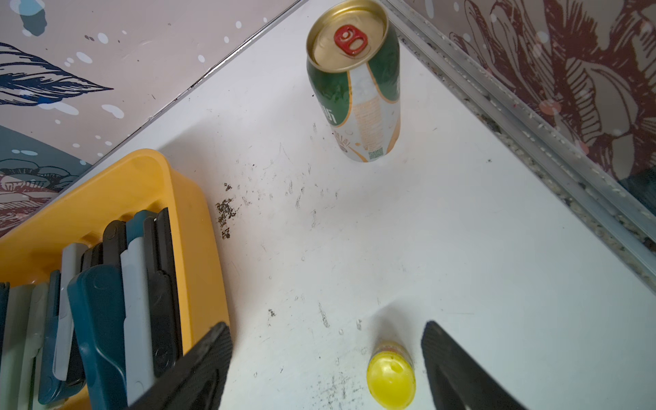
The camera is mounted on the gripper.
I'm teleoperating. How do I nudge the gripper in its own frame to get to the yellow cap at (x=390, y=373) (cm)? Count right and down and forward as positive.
4.3, 8.3, 3.1

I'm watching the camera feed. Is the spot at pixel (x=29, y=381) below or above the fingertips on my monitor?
below

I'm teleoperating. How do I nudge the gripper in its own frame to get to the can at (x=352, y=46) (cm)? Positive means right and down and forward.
1.4, -10.5, 10.9

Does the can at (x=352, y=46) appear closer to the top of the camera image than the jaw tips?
yes

